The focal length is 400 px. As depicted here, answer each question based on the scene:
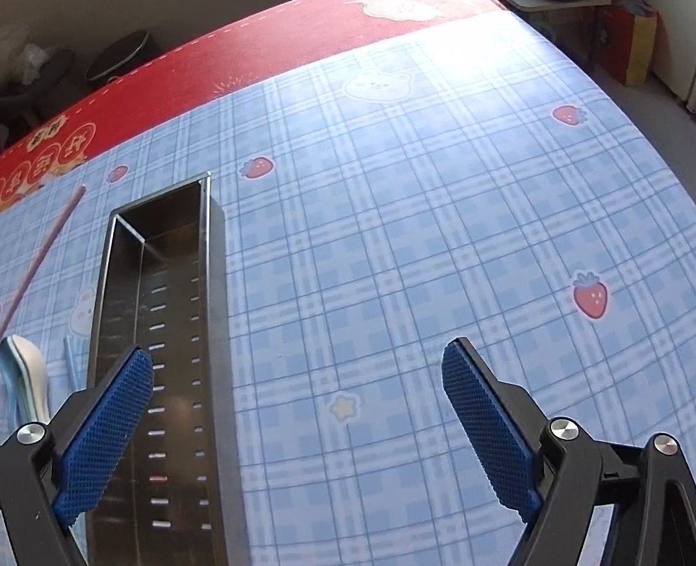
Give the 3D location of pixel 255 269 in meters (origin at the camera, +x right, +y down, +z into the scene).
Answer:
(-0.064, -0.009, 0.274)

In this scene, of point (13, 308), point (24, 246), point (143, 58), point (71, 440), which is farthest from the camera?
point (143, 58)

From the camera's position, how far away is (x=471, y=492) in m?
0.182

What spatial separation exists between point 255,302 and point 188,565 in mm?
181

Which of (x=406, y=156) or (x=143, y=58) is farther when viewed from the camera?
(x=143, y=58)

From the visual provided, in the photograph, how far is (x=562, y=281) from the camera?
0.725ft

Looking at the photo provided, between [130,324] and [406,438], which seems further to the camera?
[130,324]

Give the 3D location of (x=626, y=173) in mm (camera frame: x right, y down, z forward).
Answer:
(211, -73, 238)

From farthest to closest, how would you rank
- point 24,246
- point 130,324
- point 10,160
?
point 10,160
point 24,246
point 130,324

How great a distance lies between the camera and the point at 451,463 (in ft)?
0.630

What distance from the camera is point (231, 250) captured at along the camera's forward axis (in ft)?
0.939

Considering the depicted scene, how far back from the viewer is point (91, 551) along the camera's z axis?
15.9 cm

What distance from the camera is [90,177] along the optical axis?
0.385 metres

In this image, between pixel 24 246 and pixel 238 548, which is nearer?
pixel 238 548

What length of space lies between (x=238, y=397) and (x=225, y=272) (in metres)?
0.089

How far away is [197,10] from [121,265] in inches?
44.26

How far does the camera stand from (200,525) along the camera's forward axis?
0.649 ft

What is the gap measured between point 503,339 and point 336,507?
0.128 m

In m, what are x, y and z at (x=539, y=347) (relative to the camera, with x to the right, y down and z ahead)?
(0.109, 0.038, 0.208)

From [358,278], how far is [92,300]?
22.9 cm

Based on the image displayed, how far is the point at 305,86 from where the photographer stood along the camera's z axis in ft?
1.184

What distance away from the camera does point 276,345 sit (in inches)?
9.64

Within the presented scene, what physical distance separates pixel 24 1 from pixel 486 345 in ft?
4.871
